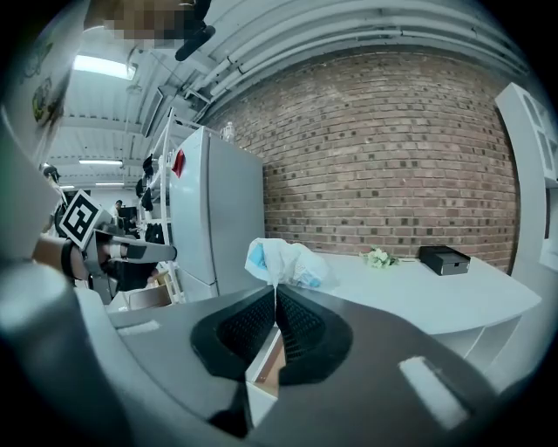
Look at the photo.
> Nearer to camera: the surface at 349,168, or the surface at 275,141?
surface at 349,168
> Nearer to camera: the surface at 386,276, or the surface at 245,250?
surface at 386,276
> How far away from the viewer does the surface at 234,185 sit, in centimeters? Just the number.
78.5
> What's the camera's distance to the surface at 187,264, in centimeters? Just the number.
75.1
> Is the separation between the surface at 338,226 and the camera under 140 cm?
Yes
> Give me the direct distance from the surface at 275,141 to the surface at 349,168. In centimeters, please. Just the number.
64.1
